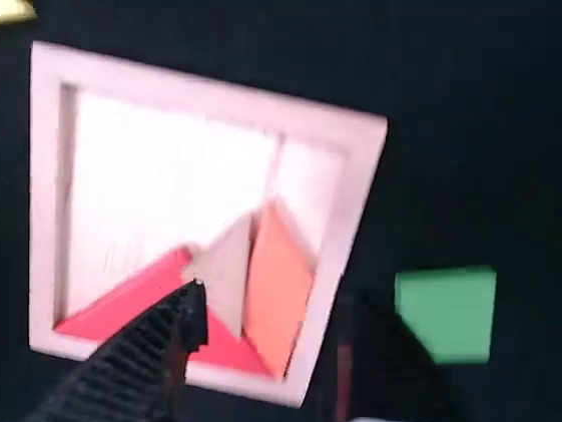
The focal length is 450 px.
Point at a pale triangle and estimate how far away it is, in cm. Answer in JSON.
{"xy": [219, 266], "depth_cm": 18.2}
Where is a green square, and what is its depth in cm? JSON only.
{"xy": [445, 306], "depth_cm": 18.1}
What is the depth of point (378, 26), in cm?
15.5
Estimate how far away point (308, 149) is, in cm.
16.8
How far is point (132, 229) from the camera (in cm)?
18.3
